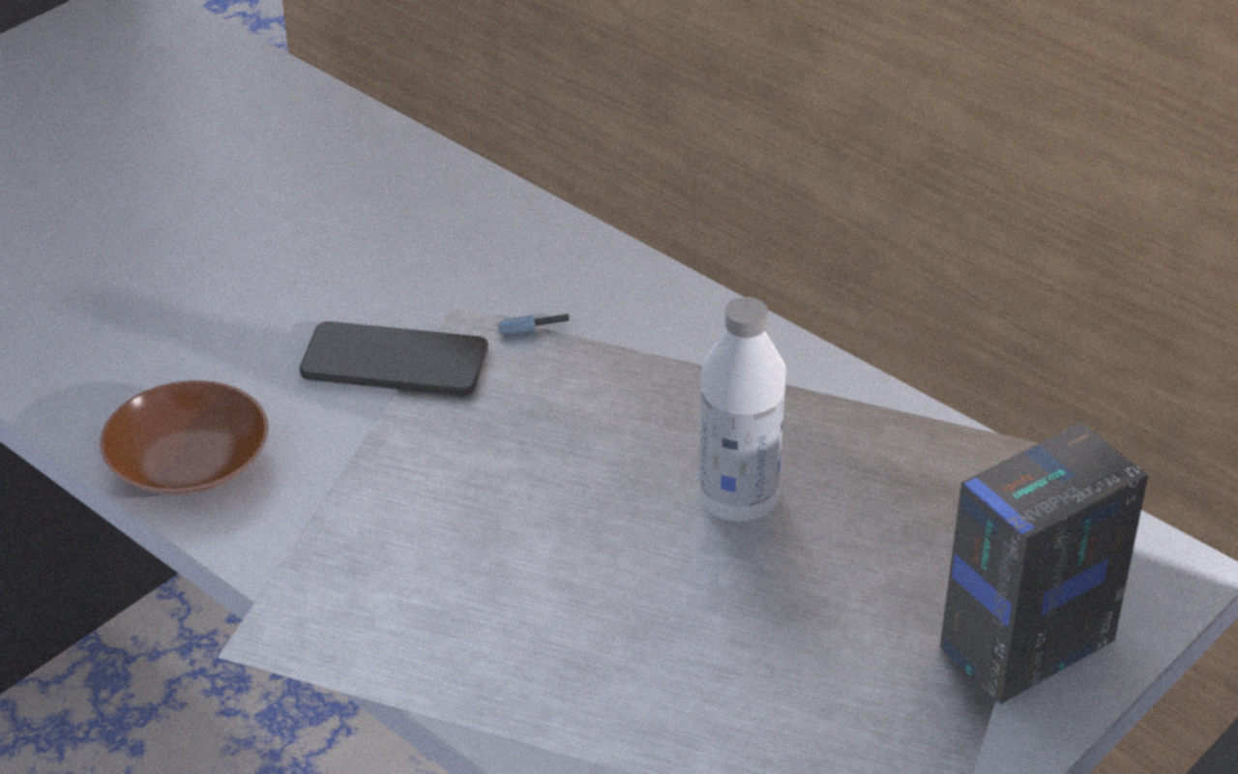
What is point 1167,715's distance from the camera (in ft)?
6.879

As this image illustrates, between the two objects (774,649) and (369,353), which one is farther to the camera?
(369,353)

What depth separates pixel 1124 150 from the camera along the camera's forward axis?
1801 mm

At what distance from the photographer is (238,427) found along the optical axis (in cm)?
175.6

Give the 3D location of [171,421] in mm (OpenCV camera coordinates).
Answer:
(-349, 27, 1765)

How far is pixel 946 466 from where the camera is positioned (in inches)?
68.28

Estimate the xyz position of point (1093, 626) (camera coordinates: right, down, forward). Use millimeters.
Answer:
(328, 165, 1565)

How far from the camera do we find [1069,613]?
5.035 feet

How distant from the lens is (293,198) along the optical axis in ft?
6.572

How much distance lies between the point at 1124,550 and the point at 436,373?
57.3 cm

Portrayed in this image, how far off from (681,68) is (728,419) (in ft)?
1.921

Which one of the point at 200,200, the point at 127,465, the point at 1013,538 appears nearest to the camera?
the point at 1013,538

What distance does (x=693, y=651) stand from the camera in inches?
62.56

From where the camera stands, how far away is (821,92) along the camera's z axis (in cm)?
200.4

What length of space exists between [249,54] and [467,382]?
1.812 feet

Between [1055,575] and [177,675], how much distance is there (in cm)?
143.5

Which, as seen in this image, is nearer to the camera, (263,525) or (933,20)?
(263,525)
